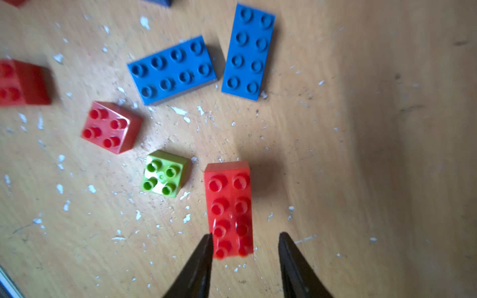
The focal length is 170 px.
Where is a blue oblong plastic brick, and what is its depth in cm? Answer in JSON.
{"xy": [252, 29], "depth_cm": 12.9}
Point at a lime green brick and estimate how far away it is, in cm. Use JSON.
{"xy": [166, 166], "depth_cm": 14.7}
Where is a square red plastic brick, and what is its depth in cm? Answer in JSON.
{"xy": [111, 127], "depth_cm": 13.4}
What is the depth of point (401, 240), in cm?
20.2
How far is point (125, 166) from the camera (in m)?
0.164
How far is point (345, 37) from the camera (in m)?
0.155
